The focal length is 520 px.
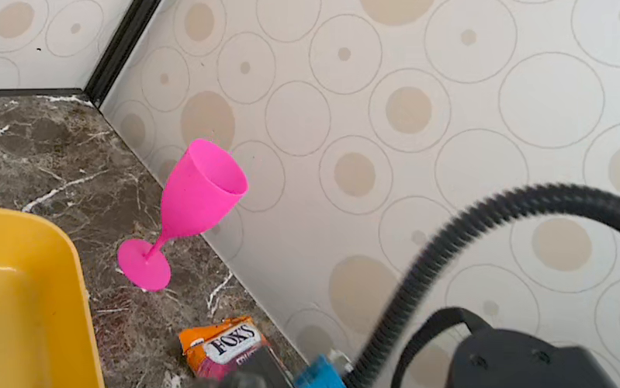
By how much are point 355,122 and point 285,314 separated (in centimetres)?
29.3

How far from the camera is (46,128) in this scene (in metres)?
0.688

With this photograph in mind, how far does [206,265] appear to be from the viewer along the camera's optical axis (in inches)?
28.87

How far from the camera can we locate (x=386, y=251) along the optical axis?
29.56 inches

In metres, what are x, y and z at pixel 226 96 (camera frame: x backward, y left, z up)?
(-0.800, 0.134, 0.144)

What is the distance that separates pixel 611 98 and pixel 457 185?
0.185 m

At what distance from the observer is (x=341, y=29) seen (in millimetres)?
716

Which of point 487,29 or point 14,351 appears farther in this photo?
point 487,29

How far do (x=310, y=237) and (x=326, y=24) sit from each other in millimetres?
289

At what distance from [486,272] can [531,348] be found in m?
0.475

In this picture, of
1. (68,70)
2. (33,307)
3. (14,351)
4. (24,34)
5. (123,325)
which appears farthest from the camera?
(68,70)

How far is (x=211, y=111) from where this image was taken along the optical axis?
2.665 ft

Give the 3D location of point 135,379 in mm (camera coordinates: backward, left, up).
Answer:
(-534, 179, -172)

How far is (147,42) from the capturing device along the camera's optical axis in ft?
2.747

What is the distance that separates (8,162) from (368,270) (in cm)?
49.5

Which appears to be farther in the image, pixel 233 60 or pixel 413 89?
pixel 233 60

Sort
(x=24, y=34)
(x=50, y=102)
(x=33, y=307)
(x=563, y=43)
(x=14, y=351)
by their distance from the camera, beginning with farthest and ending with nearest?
(x=50, y=102), (x=24, y=34), (x=563, y=43), (x=33, y=307), (x=14, y=351)

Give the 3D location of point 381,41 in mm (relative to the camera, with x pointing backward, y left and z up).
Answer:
(-700, -92, 192)

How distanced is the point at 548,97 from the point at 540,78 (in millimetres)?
22

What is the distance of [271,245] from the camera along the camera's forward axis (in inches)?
32.02

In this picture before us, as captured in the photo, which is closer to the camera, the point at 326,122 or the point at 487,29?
the point at 487,29

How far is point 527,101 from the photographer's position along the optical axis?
655mm

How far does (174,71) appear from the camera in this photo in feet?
2.712
